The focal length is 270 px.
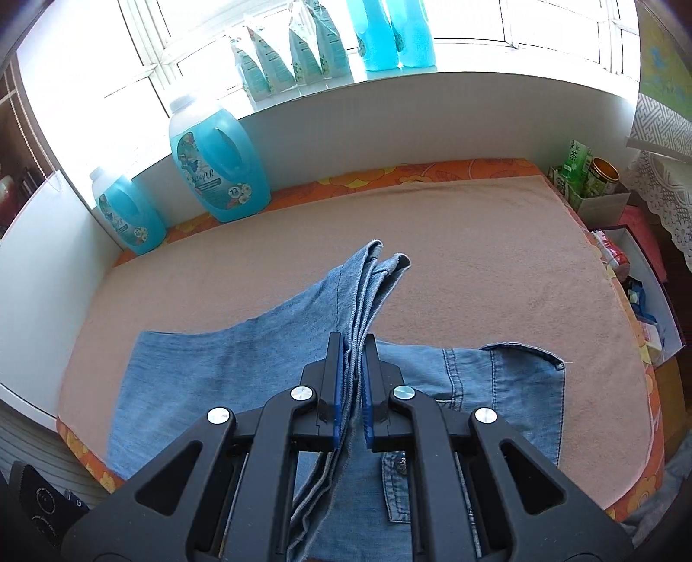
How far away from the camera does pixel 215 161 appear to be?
1.364 feet

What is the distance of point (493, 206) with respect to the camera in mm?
369

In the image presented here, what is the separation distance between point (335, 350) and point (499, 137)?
53.0 centimetres

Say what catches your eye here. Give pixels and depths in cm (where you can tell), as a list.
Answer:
- pants [268,359]
- pinkish towel [476,242]: 33.4 cm
- worktop [433,171]: 46.0 cm
- window ledge [461,59]

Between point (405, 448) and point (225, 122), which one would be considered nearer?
point (405, 448)

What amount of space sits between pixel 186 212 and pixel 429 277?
60.7 centimetres

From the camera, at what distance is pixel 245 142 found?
0.419 meters

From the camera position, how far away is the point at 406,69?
1.248 feet

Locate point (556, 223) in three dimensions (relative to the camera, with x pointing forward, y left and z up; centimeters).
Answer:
(31.8, -33.2, 8.2)

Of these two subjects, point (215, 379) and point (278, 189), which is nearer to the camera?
point (215, 379)

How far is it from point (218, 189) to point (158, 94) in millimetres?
1044

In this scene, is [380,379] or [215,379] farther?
[215,379]

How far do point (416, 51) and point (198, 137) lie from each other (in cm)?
43.9

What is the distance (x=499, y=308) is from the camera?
26.9 cm

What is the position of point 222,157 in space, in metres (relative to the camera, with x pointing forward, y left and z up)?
(0.416, 0.227, 0.216)

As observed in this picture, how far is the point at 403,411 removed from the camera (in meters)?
0.071

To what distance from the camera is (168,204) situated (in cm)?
56.5

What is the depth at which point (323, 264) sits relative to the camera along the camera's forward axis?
374mm
